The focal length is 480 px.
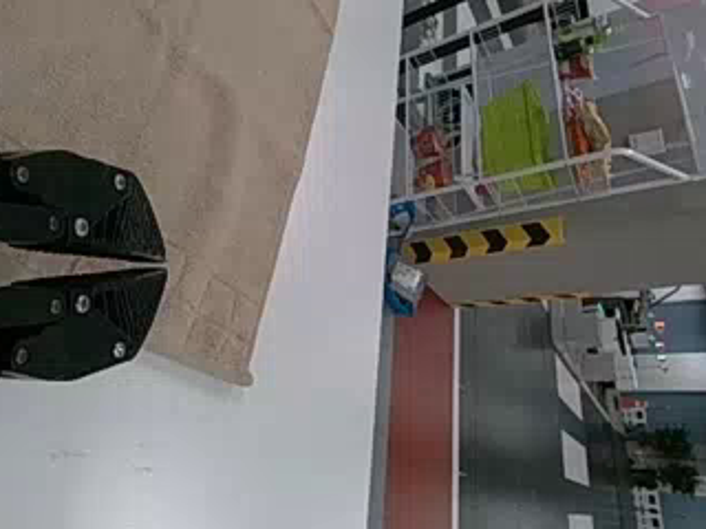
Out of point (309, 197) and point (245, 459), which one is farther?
point (309, 197)

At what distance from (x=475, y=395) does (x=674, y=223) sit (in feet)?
6.195

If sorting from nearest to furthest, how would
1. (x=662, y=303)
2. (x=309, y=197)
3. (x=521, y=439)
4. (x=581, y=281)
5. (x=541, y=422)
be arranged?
(x=309, y=197), (x=581, y=281), (x=521, y=439), (x=541, y=422), (x=662, y=303)

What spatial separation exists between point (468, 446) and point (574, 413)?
15.239ft

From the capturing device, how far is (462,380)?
3.305 metres

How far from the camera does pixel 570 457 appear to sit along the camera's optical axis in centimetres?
622.0

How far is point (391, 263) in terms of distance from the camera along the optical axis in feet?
7.489

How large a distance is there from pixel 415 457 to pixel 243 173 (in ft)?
8.040

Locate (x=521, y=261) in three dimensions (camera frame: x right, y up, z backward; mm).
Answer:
(850, 17, -2472)

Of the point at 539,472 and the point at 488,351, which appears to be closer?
the point at 488,351

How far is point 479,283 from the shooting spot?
2.762m

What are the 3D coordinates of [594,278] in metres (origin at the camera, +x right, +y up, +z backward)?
(1.256, -0.075, -2.561)

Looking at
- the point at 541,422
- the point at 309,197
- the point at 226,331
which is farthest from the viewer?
the point at 541,422

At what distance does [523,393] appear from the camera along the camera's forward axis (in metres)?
4.722

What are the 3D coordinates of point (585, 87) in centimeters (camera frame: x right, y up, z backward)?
(92.8, 71.1, -195.4)

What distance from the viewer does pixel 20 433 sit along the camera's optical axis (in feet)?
0.731

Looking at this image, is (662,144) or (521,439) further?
(521,439)

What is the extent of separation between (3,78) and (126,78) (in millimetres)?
76

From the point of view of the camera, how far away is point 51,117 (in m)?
0.248

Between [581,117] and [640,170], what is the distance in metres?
0.544

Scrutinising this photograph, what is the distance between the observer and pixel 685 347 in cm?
1082.7

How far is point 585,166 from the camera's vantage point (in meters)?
1.598

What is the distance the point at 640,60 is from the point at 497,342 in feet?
8.462
